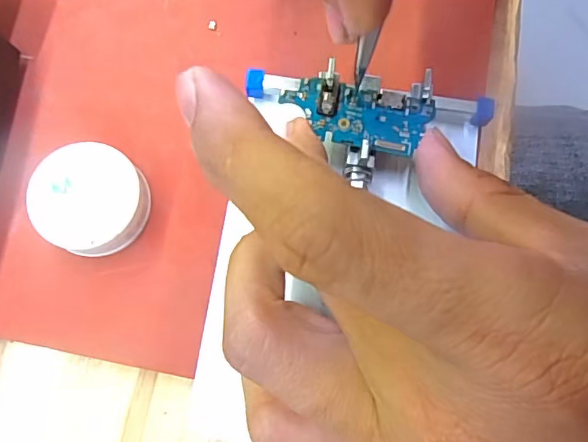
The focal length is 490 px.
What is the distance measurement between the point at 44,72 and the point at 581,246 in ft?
0.59

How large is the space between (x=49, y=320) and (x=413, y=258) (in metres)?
0.13

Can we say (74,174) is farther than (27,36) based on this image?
No

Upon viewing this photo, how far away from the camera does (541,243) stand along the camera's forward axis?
4.69 inches

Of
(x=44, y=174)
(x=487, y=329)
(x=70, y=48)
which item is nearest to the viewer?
(x=487, y=329)

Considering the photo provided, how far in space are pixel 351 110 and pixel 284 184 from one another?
8.0cm

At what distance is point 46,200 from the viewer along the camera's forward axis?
5.99 inches

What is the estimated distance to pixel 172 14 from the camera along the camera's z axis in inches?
7.25

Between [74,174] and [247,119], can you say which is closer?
[247,119]

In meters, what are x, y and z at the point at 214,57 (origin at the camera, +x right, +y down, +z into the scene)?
(-0.029, -0.060, 0.180)

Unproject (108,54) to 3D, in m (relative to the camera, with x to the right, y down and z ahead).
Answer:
(-0.067, -0.060, 0.179)

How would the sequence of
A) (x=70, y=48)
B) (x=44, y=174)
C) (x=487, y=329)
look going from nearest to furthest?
(x=487, y=329), (x=44, y=174), (x=70, y=48)

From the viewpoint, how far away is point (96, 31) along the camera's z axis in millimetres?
181

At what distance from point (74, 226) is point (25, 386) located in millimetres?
55

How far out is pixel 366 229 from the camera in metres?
0.08

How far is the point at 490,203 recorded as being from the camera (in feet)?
0.43

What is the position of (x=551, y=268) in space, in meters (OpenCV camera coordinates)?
(0.044, 0.008, 0.084)

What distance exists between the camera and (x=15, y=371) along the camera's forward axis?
0.16m

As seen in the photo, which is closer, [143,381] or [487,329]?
[487,329]

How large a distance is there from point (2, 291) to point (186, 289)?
59mm

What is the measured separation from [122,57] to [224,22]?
0.04 metres

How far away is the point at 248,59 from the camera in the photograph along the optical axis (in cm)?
18.1

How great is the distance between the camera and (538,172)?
0.30 metres
